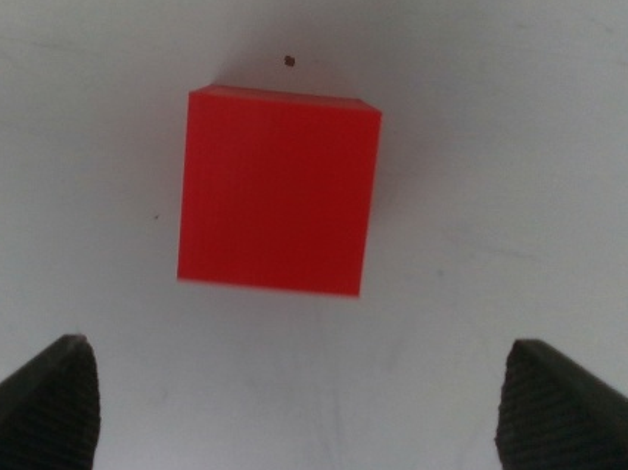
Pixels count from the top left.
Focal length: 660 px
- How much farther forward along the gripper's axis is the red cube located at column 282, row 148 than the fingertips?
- 0.056 m
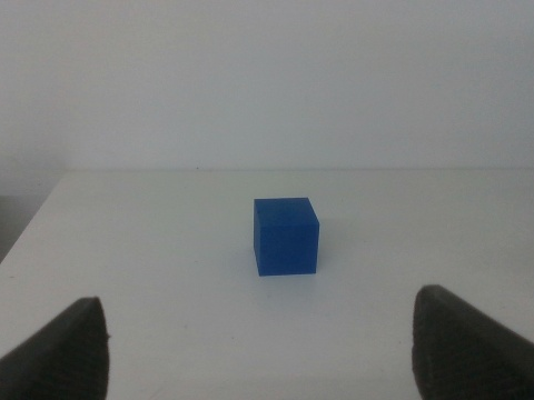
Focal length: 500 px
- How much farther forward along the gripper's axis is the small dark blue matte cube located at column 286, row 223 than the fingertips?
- 0.276 m
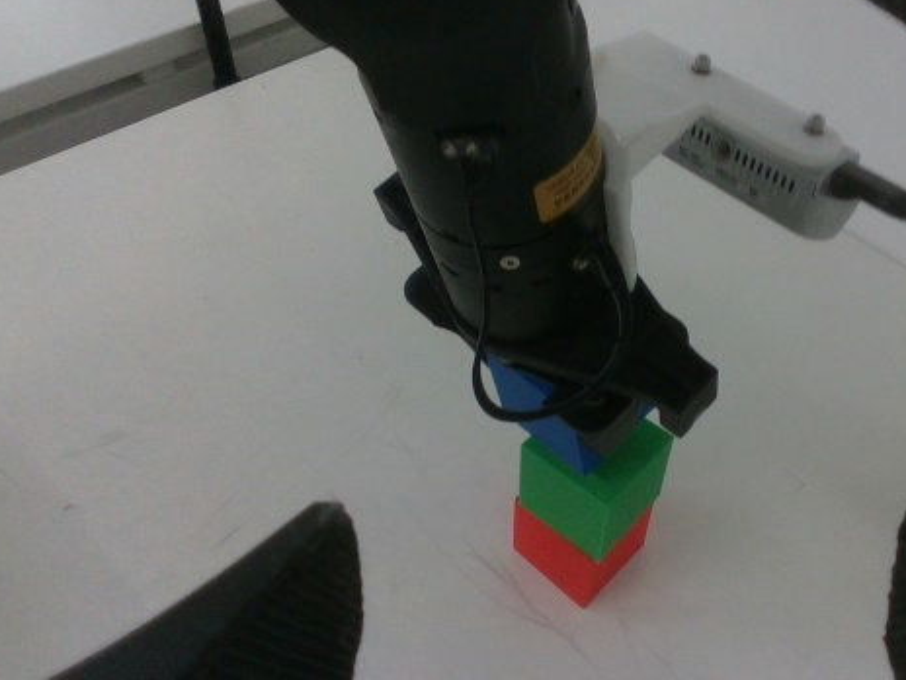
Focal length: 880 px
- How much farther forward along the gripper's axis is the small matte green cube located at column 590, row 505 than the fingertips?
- 0.226 m
